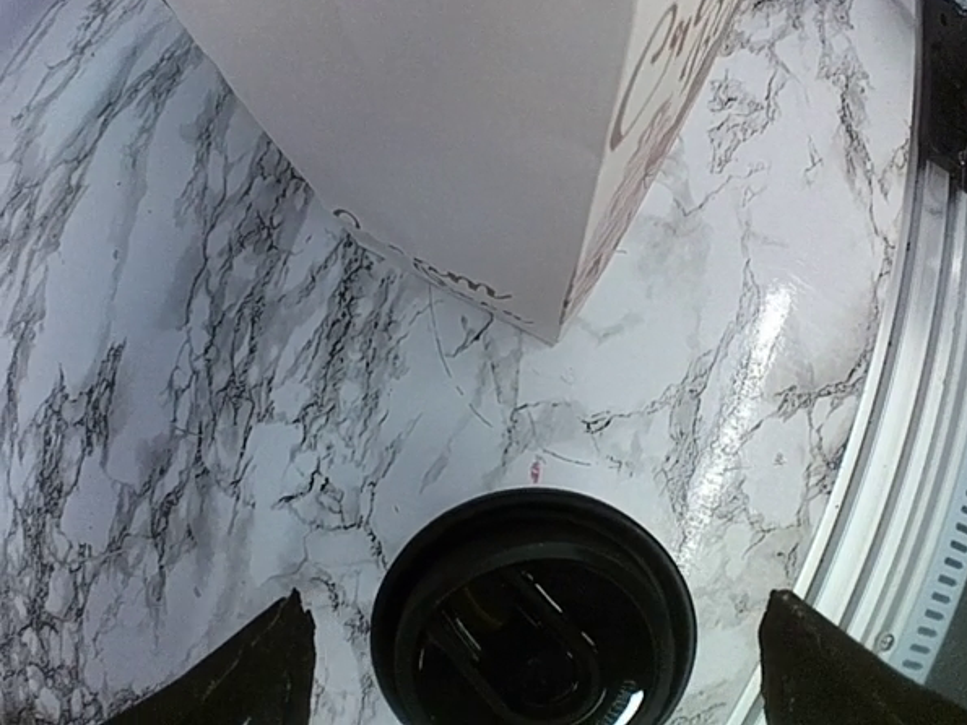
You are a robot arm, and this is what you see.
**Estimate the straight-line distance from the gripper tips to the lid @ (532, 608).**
The straight-line distance between the gripper tips and the lid @ (532, 608) is 3.4 cm.

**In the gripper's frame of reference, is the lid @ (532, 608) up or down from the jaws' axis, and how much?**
The up/down move of the end effector in its own frame that lines it up with the lid @ (532, 608) is 2.3 cm down.

